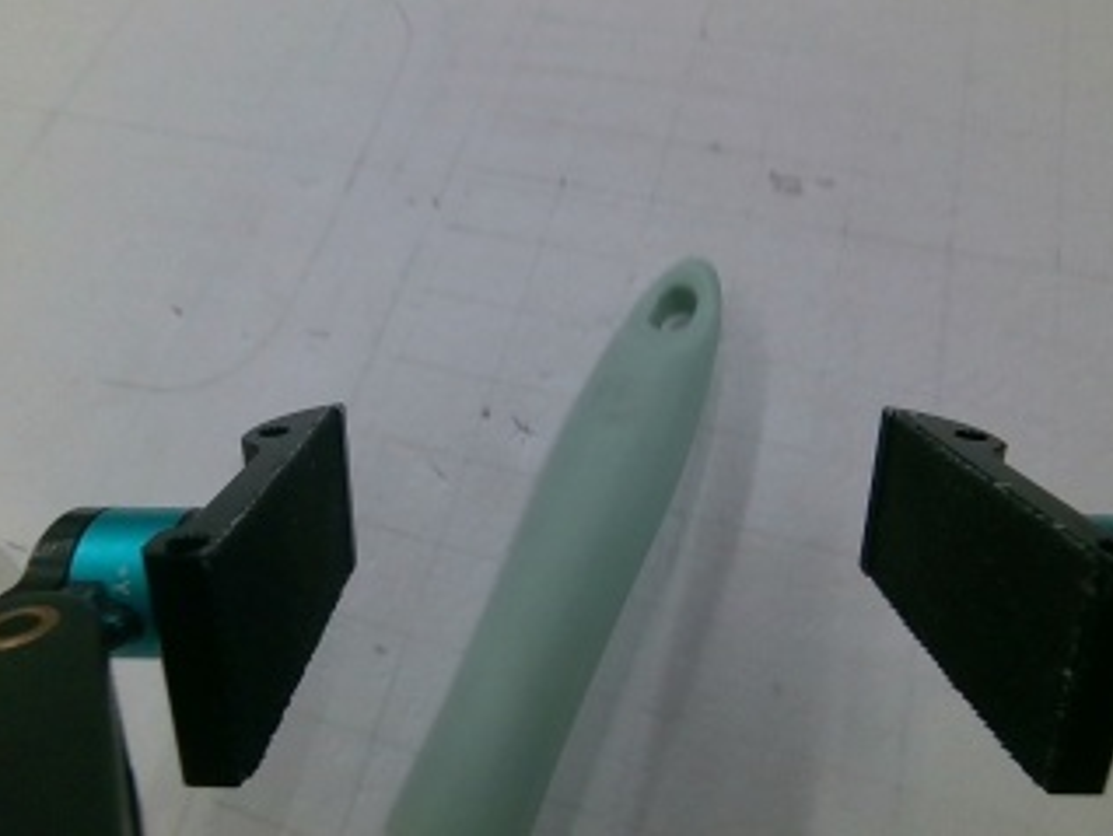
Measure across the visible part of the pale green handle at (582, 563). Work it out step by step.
Actual size ≈ 2.5 cm
Endpoints: (518, 535), (630, 584)
Size in the image = sqrt((630 - 518)^2 + (584 - 535)^2) = 122 px
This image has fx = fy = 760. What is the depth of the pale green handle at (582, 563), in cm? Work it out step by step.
Depth = focal length * actual size / size in the image = 760 * 2.5 / 122 = 15.6 cm
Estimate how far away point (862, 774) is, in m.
0.137
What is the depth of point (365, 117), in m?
0.213
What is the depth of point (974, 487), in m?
0.082
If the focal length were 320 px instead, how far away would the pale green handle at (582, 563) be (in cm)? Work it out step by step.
Depth = focal length * actual size / size in the image = 320 * 2.5 / 122 = 6.6 cm
